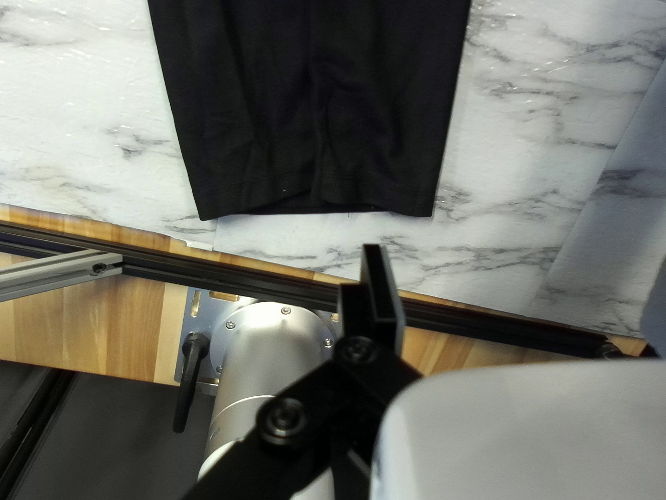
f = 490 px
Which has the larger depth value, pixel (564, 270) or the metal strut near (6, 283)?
pixel (564, 270)

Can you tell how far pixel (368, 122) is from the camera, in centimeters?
38.3

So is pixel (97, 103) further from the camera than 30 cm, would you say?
yes

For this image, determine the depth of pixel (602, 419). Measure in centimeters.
7.1

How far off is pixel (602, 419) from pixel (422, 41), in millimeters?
338

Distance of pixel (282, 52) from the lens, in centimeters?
35.8

